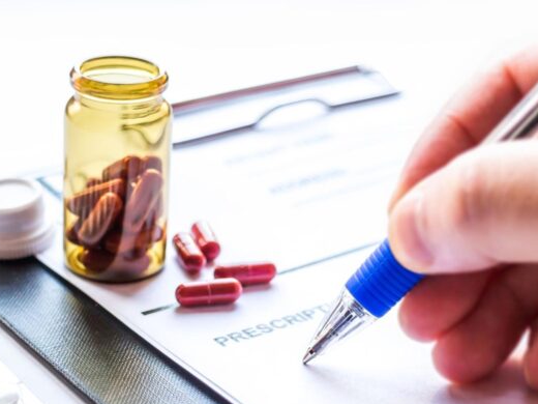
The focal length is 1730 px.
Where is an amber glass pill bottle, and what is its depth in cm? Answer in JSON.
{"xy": [117, 169], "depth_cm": 48.7}
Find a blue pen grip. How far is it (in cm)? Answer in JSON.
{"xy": [381, 281], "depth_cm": 44.2}
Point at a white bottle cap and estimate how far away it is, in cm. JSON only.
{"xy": [9, 221], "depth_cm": 50.0}
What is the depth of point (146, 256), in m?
0.496
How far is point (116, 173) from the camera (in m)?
0.488
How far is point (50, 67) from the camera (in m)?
0.655
